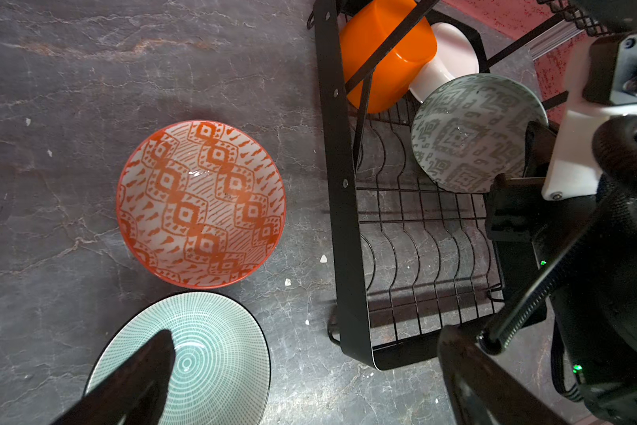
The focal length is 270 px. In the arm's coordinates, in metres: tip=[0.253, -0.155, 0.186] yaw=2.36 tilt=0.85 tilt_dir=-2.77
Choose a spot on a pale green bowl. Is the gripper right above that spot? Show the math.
Pale green bowl: pixel (213, 356)
Where the gripper would land: (235, 308)
Gap right in the picture: about -0.007 m
Gap up in the picture: about -0.040 m
Picture right, in the arm's axes = (cos(yaw), sin(yaw)) = (cos(2.36), sin(2.36)) = (-0.710, 0.704)
Picture up, in the arm's axes = (-sin(yaw), cos(yaw)) = (-0.704, -0.710)
Move = gap right * picture right + gap up * picture up = -0.007 * (-0.710, 0.704) + (-0.040) * (-0.704, -0.710) = (0.033, 0.023) m
Target = tip + move = (0.253, -0.155) + (0.033, 0.023) = (0.286, -0.132) m
Length of the move = sqrt(0.033^2 + 0.023^2) = 0.040 m
Lined up (within 0.02 m)? 0.040 >= 0.02, so no
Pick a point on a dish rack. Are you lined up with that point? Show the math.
Dish rack: pixel (341, 159)
Where the gripper would land: (235, 308)
Gap right in the picture: about 0.099 m
Gap up in the picture: about 0.130 m
Picture right, in the arm's axes = (cos(yaw), sin(yaw)) = (cos(2.36), sin(2.36)) = (-0.710, 0.704)
Picture up, in the arm's axes = (-sin(yaw), cos(yaw)) = (-0.704, -0.710)
Move = gap right * picture right + gap up * picture up = 0.099 * (-0.710, 0.704) + 0.130 * (-0.704, -0.710) = (-0.162, -0.023) m
Target = tip + move = (0.253, -0.155) + (-0.162, -0.023) = (0.091, -0.178) m
Length of the move = sqrt((-0.162)^2 + (-0.023)^2) = 0.164 m
Lined up (within 0.02 m)? 0.164 >= 0.02, so no
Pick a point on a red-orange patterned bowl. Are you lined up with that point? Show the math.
Red-orange patterned bowl: pixel (201, 203)
Where the gripper would land: (235, 308)
Gap right in the picture: about -0.030 m
Gap up in the picture: about 0.080 m
Picture right, in the arm's axes = (cos(yaw), sin(yaw)) = (cos(2.36), sin(2.36)) = (-0.710, 0.704)
Picture up, in the arm's axes = (-sin(yaw), cos(yaw)) = (-0.704, -0.710)
Move = gap right * picture right + gap up * picture up = -0.030 * (-0.710, 0.704) + 0.080 * (-0.704, -0.710) = (-0.035, -0.078) m
Target = tip + move = (0.253, -0.155) + (-0.035, -0.078) = (0.218, -0.233) m
Length of the move = sqrt((-0.035)^2 + (-0.078)^2) = 0.085 m
Lined up (within 0.02 m)? 0.085 >= 0.02, so no
